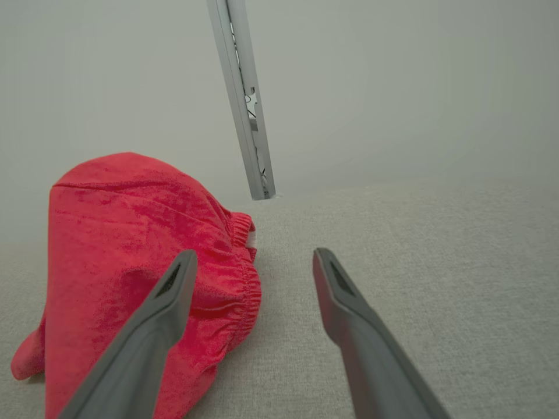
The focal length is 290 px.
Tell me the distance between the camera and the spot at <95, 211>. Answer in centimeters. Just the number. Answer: 15.9
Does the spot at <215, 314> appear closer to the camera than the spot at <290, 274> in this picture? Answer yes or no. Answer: Yes.
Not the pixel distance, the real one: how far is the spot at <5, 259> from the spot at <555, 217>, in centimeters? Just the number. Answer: 73.0
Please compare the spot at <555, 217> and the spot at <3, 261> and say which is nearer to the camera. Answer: spot at <555, 217>
